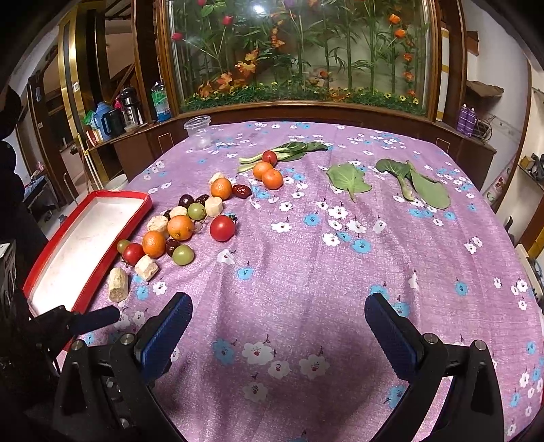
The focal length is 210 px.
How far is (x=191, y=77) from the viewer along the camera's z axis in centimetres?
108.6

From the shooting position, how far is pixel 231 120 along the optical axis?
47.96 inches

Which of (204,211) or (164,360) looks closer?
(164,360)

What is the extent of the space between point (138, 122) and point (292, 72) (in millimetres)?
1291

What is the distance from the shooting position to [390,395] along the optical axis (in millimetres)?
118

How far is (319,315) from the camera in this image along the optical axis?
18.5 cm

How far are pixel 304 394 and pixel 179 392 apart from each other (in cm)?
10.8

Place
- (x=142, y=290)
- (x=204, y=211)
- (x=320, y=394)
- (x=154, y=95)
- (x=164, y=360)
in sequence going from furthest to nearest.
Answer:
(x=154, y=95), (x=204, y=211), (x=142, y=290), (x=320, y=394), (x=164, y=360)

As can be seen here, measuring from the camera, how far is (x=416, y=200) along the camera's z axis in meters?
0.304

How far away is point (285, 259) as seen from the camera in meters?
0.235

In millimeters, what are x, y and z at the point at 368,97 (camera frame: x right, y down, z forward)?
(582, -876, 1036)

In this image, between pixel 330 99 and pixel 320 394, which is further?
pixel 330 99

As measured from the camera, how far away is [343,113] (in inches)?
42.53

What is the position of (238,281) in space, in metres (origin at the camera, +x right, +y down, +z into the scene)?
(-0.042, 0.050, 0.215)

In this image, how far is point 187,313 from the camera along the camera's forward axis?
9.9 cm

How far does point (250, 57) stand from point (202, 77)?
1.253ft

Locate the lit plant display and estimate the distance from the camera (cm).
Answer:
(299,54), 94.5 cm

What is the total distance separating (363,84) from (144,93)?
1550 millimetres

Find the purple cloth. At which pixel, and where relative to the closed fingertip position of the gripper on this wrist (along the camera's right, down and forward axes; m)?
(306, 265), offset (0.031, -0.002, 0.099)
